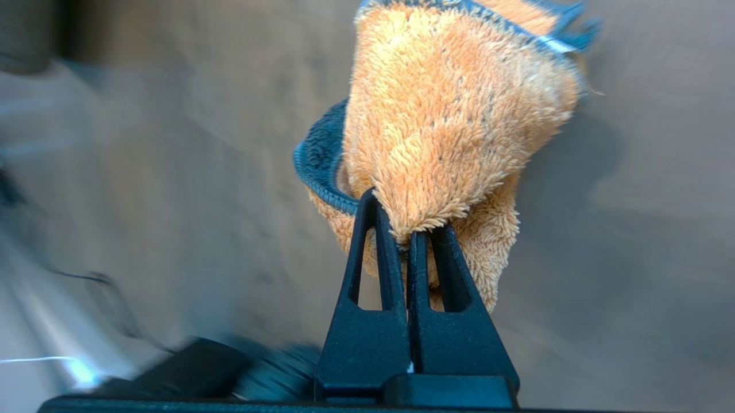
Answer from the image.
Input: hey which is further back, the surface at (76, 284) or the surface at (662, 121)
Output: the surface at (76, 284)
Input: hey which is further back, the surface at (228, 110) or the surface at (554, 245)
Output: the surface at (228, 110)
Input: hey which is further back, the surface at (590, 222) or the surface at (192, 280)
Output: the surface at (192, 280)
Input: How far away does the surface at (707, 58) sit from the point where this was shot?
Output: about 161 mm
